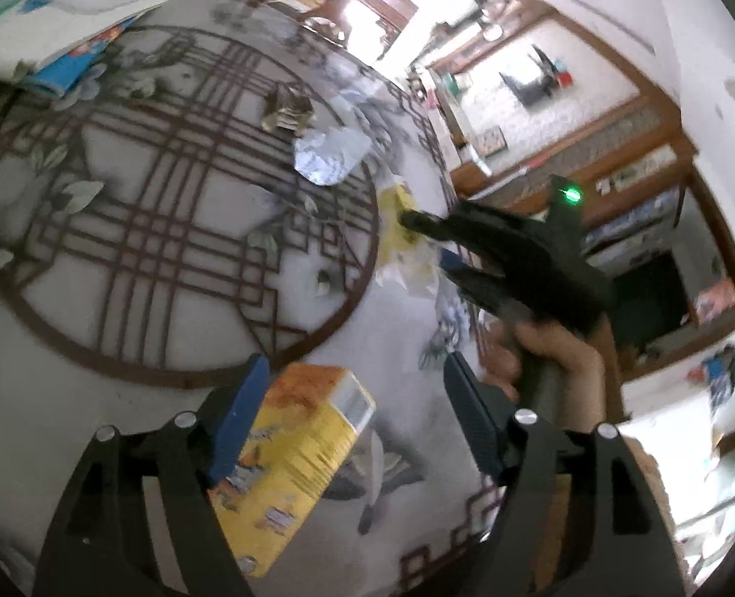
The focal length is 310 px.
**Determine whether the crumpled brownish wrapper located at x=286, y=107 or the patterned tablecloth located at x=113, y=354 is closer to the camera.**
patterned tablecloth

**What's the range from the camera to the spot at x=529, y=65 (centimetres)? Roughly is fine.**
226

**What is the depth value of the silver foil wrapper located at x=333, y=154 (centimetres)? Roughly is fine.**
26

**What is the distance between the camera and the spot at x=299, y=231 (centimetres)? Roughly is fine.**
25

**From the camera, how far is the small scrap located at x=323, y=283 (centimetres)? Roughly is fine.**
26

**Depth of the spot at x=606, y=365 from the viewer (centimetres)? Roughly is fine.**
62

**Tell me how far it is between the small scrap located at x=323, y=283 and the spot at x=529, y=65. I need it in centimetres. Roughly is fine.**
373

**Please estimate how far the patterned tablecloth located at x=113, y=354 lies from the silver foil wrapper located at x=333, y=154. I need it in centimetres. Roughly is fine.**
24

